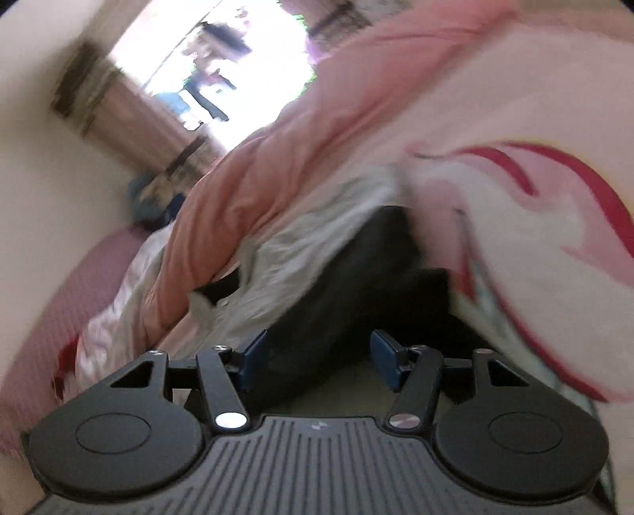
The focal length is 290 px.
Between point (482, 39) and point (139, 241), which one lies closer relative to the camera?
point (482, 39)

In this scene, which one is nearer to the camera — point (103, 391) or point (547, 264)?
point (103, 391)

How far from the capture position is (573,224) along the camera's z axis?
150 millimetres

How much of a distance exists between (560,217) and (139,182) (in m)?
2.956

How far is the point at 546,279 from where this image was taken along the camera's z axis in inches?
5.94

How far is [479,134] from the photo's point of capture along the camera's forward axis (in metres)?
0.277

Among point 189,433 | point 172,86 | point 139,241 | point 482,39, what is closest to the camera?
point 189,433

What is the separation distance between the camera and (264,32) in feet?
7.009

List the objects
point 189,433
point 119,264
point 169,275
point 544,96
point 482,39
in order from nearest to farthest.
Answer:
point 189,433, point 544,96, point 482,39, point 169,275, point 119,264

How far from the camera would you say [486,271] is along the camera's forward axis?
0.625ft

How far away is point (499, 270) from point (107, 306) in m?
1.778

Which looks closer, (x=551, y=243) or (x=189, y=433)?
(x=189, y=433)

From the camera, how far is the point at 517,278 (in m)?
0.168

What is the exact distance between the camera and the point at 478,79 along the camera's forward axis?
1.158ft

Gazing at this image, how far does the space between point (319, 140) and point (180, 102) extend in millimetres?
2872

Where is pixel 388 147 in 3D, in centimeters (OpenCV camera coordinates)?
(10.2, -18.9, 42.7)

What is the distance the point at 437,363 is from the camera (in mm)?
83

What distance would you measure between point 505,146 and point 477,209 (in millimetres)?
88

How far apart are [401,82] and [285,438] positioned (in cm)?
64.2

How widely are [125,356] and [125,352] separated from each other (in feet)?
0.042

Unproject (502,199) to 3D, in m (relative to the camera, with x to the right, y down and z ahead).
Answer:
(0.151, -0.058, 0.211)

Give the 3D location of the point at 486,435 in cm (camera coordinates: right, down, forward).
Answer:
(3.4, 3.5, 4.8)

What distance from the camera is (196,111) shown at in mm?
2675
